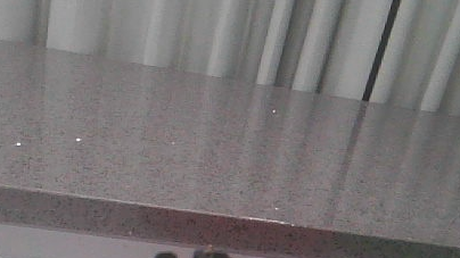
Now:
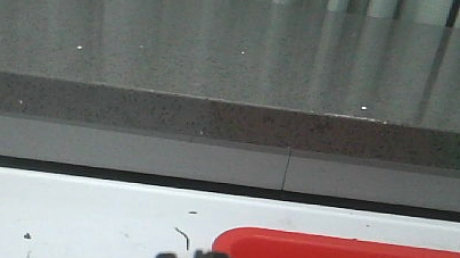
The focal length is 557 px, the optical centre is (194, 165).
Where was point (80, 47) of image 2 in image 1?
[19, 143]
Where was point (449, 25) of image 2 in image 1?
[365, 97]
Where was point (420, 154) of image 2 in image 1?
[324, 251]
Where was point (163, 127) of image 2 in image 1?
[95, 228]
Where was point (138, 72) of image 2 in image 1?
[73, 173]
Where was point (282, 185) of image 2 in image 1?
out of view
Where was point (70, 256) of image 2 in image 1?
out of view
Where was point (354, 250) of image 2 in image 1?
out of view
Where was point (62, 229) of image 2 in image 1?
out of view
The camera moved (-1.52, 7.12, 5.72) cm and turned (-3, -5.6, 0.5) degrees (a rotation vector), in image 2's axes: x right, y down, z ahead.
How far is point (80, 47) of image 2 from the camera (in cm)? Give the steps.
Match in image 1: (19, 143)
Lens distortion: small
Corrected for the turn = (19, 143) rotated by (3, 5.6, -0.5) degrees = (76, 116)
Disparity in y = 116 - 47 = 69 px
Pixels from centre = 116 - 165 = -49 px
Depth = (focal length * move down - pixels from centre * move ahead) / disparity = (557 * 7.12 - (-49) * 5.72) / 69 = (3965.84 - (-280.28)) / 69 = 4246.12 / 69 = 61.5 cm
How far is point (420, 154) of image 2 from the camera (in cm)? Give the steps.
Match in image 1: (324, 251)
Lens distortion: small
Corrected for the turn = (324, 251) rotated by (3, 5.6, -0.5) degrees = (382, 222)
Disparity in y = 222 - 154 = 68 px
Pixels from centre = 222 - 165 = 57 px
Depth = (focal length * move down - pixels from centre * move ahead) / disparity = (557 * 7.12 - 57 * 5.72) / 68 = (3965.84 - 326.04) / 68 = 3639.8 / 68 = 53.5 cm
